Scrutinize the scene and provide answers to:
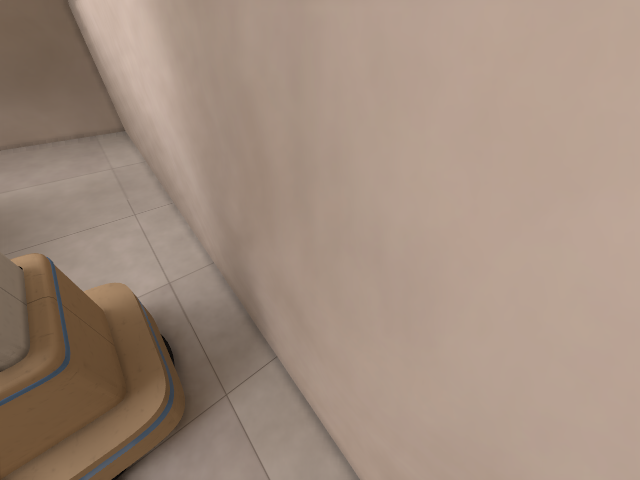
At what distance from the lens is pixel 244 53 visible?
0.299 meters

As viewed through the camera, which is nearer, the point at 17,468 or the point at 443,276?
the point at 443,276

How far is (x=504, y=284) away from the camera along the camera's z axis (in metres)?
0.173

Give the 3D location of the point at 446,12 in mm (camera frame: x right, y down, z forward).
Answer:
(70, -125, 136)

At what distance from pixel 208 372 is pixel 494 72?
3.420ft

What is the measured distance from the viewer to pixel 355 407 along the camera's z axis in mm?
504

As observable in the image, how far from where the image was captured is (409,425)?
36.0 cm

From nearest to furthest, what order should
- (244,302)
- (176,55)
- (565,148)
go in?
(565,148) → (176,55) → (244,302)

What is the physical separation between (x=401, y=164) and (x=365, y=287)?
160 mm

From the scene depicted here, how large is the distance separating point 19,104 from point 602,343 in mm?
2677

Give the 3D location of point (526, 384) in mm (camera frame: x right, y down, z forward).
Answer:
(159, 111, 191)

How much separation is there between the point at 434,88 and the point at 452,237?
10.3 cm

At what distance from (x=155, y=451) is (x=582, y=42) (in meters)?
1.096

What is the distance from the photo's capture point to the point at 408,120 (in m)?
0.177

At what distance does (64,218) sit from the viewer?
4.224ft

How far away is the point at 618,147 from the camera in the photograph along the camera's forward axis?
4.32 inches

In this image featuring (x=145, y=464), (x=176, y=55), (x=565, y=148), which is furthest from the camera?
(x=145, y=464)

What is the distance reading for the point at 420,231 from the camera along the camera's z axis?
20.8 centimetres

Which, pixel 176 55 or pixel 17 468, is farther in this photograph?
pixel 17 468

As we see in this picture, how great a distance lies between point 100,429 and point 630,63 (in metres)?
0.960

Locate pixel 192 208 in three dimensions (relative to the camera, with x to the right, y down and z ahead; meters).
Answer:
(-0.535, -0.132, 1.039)

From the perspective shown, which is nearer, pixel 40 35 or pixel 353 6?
pixel 353 6

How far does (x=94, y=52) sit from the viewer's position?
1.447 metres
